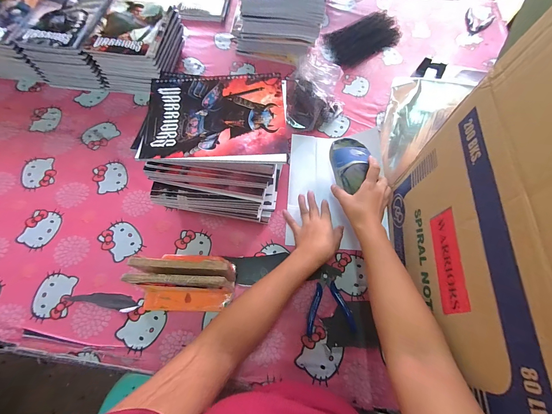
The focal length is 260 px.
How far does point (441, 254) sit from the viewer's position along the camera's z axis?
37.3 centimetres

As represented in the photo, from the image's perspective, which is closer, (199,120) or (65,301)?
(199,120)

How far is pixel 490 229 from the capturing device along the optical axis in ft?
0.97

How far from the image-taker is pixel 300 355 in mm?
460

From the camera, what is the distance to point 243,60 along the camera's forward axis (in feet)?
2.50

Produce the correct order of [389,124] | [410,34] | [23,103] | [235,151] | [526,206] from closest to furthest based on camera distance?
[526,206]
[235,151]
[389,124]
[23,103]
[410,34]

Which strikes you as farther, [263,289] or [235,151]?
[263,289]

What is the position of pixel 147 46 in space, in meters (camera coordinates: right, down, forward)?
(-0.298, -0.374, 0.616)

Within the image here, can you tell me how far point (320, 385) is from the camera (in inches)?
17.37

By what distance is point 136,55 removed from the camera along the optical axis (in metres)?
0.61

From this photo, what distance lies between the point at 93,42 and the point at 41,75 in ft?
0.65

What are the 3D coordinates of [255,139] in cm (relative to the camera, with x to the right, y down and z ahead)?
(-2.8, -9.3, 36.6)

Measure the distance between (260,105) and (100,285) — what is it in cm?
44.5

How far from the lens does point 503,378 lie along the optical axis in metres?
0.26

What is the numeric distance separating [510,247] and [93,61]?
0.87m

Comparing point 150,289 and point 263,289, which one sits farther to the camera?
point 150,289

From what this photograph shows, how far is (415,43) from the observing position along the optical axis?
0.81 meters

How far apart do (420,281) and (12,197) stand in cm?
83.1

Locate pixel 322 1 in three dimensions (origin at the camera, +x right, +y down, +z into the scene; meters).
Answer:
(0.109, -0.484, 0.623)

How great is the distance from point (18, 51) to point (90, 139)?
26.8 centimetres

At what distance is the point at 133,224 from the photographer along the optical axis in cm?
55.7

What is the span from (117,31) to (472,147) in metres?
0.77

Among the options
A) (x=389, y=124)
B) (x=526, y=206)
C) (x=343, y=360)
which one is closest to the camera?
(x=526, y=206)
